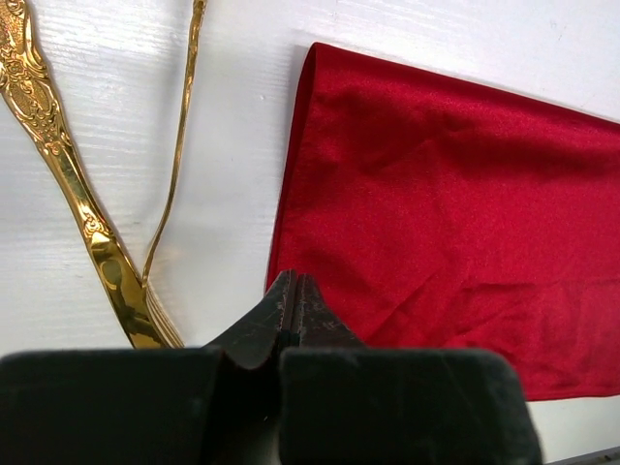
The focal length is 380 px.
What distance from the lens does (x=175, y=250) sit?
7.54 inches

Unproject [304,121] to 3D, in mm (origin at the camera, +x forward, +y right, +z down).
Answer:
(188, -4, -58)

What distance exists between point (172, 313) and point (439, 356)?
0.631ft

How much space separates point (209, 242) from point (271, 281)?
0.042m

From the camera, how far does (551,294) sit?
11.51 inches

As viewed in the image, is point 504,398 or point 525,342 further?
point 525,342

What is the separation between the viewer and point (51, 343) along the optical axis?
18.9cm

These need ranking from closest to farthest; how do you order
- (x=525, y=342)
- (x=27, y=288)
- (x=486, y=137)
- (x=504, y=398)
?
(x=504, y=398)
(x=27, y=288)
(x=486, y=137)
(x=525, y=342)

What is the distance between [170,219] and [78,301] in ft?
0.202

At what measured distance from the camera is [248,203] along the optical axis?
0.194 meters

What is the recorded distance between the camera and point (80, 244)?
0.176 metres

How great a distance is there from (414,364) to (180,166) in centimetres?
16.7

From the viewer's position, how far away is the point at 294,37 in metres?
0.173

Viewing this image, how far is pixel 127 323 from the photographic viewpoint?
0.195 metres

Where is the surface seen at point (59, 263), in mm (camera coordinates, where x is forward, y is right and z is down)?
(176, -119, 12)

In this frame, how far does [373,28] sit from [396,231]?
109mm

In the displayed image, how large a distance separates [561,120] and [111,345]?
0.295 meters

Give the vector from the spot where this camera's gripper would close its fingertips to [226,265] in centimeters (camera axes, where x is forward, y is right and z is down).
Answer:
(5.3, -4.0, -0.1)

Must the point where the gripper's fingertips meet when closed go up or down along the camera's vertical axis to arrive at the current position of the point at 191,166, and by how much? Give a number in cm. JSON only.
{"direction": "up", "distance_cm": 5.0}

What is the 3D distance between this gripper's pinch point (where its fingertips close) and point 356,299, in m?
0.096

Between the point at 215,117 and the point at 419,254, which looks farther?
the point at 419,254

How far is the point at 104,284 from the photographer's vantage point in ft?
0.608

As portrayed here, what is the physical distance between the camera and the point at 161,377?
32mm

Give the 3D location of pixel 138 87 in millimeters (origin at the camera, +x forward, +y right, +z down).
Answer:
(161, -75, -64)

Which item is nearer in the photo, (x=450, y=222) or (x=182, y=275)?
(x=182, y=275)

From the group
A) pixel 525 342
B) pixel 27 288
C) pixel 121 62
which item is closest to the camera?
pixel 121 62

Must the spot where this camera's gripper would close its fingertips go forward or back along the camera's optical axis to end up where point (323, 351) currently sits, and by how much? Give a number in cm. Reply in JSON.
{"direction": "back", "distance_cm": 11.5}
